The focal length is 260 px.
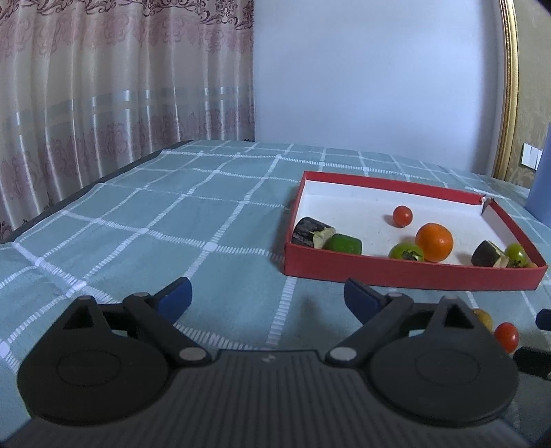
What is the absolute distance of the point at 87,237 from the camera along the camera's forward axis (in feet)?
0.841

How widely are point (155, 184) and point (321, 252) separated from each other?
12.62 inches

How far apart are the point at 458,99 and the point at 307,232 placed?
1.081 metres

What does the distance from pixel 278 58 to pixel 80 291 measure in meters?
1.277

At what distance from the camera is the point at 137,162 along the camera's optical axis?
0.539 meters

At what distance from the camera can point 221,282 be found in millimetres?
212

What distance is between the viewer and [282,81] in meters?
1.147

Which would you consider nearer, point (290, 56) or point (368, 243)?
point (368, 243)

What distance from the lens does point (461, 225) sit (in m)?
0.293

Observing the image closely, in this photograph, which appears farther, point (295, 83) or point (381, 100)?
point (295, 83)

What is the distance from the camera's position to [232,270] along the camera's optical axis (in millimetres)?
225

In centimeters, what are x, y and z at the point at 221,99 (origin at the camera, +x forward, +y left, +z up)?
(116.2, 23.1, 58.9)

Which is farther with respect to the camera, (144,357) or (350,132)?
(350,132)

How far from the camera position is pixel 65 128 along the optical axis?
56.3 centimetres

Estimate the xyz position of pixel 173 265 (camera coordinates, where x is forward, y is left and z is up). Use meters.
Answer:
(0.226, 0.088, -0.044)

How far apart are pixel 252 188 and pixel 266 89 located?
1020mm

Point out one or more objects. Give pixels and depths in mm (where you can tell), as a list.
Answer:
- green tomato (406, 252): 195 mm
- dark eggplant chunk (312, 233): 222 mm
- loose red tomato (506, 337)
- red tray (413, 274): 189 mm
- yellowish fruit (482, 317)
- small red tomato (402, 216): 276 mm

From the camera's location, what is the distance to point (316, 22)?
0.931 m
